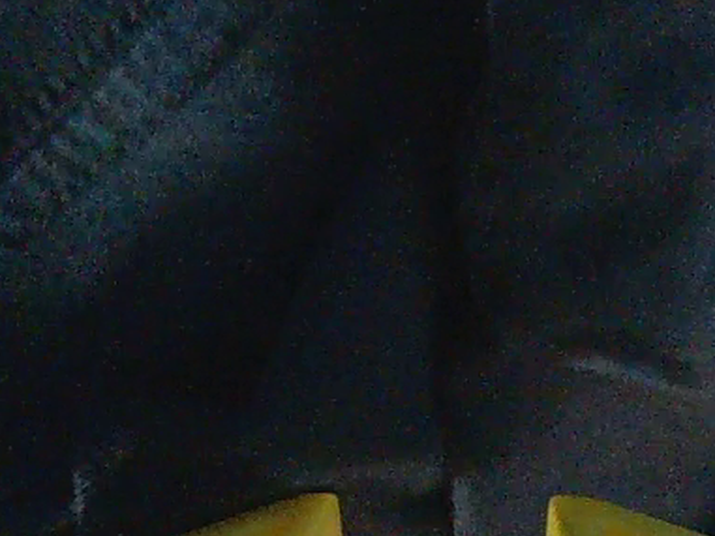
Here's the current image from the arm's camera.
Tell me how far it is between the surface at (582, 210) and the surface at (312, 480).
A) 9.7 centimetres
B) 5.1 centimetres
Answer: B)
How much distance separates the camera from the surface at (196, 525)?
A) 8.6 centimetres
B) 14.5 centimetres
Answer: A)
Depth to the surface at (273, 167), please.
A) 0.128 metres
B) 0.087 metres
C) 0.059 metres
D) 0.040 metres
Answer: B)
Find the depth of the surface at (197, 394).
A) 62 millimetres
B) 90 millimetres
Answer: B)
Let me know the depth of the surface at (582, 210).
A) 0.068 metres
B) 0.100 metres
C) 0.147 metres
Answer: B)
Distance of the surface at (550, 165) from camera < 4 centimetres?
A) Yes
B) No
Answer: B)
